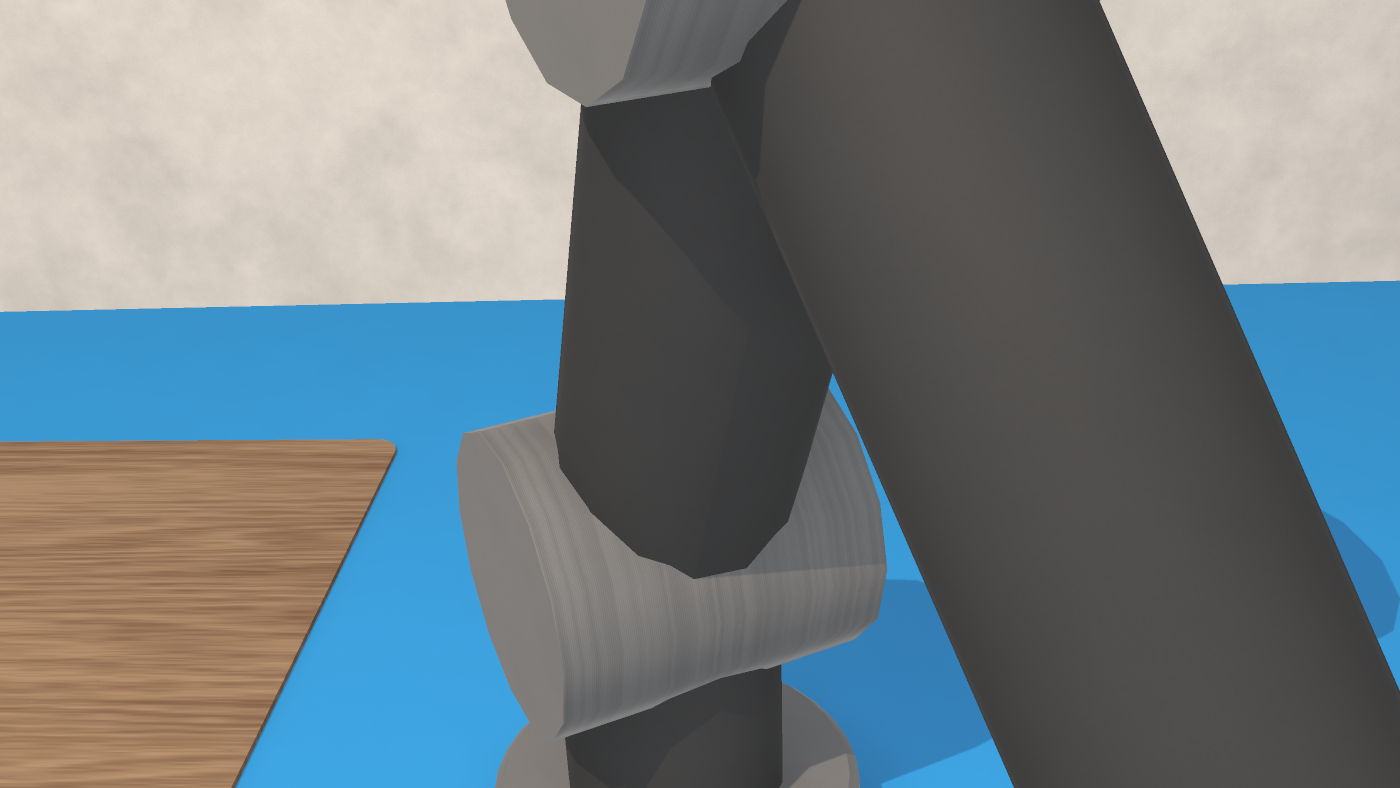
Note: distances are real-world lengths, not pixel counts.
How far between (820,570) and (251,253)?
2.692 ft

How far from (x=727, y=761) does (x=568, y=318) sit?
0.603ft

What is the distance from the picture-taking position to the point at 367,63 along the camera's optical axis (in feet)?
3.546

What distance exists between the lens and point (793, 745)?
1.833ft

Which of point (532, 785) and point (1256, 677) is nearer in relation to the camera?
point (1256, 677)

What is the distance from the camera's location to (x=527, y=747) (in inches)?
22.16

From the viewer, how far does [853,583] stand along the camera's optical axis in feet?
1.553

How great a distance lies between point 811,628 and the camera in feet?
1.569

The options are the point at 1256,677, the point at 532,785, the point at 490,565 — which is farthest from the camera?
the point at 532,785

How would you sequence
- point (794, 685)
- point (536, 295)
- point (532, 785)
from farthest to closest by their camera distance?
1. point (536, 295)
2. point (794, 685)
3. point (532, 785)

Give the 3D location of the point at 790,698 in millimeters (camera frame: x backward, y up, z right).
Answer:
(-584, -127, 38)

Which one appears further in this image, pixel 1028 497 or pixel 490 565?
pixel 490 565

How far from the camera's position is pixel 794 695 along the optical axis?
1.922 ft

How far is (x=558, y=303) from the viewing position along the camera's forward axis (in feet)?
3.438

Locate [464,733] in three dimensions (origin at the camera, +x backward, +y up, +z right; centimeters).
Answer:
(-62.4, -15.1, -10.5)

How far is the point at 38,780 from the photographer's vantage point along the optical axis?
0.602m

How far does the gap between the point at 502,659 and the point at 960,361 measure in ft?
0.949

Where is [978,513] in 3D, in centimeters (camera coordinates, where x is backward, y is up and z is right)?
(-27.9, -2.4, 5.5)

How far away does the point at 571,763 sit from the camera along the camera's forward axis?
0.529 m

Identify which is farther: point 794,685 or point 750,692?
point 794,685

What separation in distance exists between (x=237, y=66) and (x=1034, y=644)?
0.959 metres

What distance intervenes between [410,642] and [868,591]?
290 millimetres

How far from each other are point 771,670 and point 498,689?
0.192 metres
